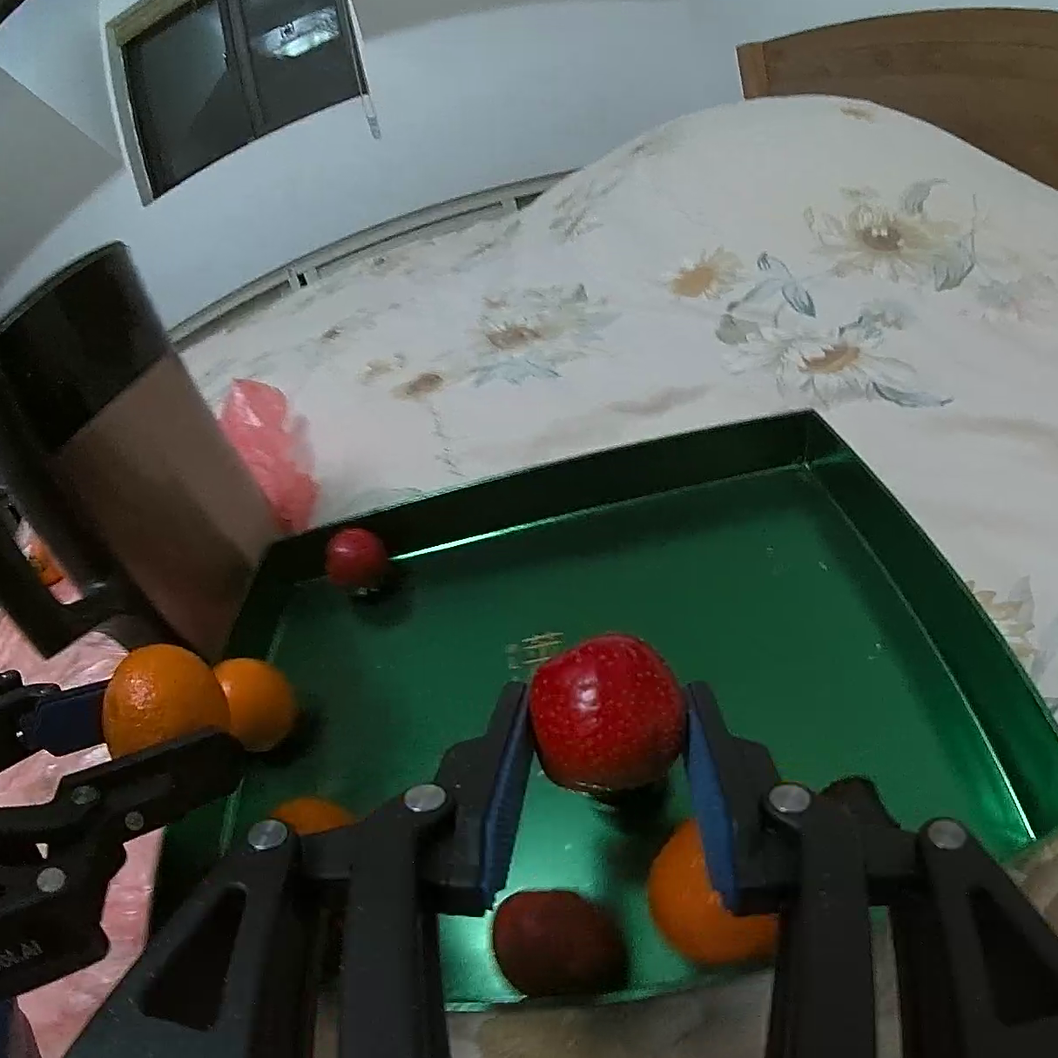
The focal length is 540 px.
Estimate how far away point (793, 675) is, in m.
0.179
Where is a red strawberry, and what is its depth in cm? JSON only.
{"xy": [606, 721], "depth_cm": 10.0}
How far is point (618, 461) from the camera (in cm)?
25.6
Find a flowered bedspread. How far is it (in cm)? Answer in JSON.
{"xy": [839, 261], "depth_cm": 40.3}
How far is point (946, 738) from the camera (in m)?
0.147
